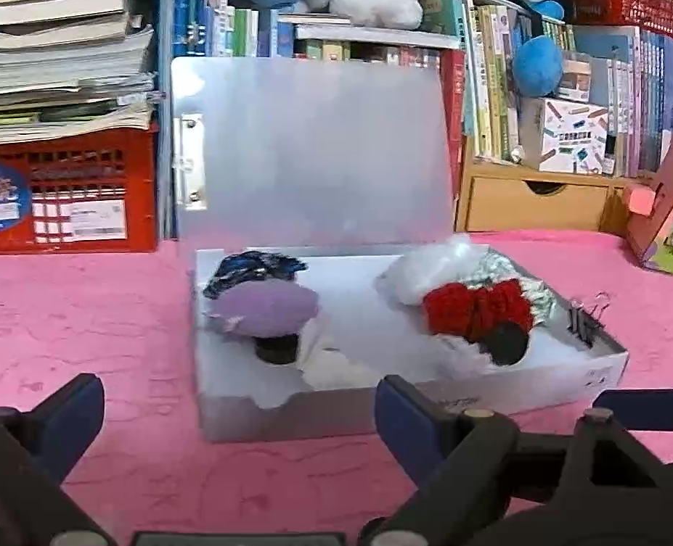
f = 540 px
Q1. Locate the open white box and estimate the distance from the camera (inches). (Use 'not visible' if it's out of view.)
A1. (313,416), 11.7 inches

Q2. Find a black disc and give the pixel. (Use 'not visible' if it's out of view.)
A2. (504,341)

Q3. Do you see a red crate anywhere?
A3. Yes

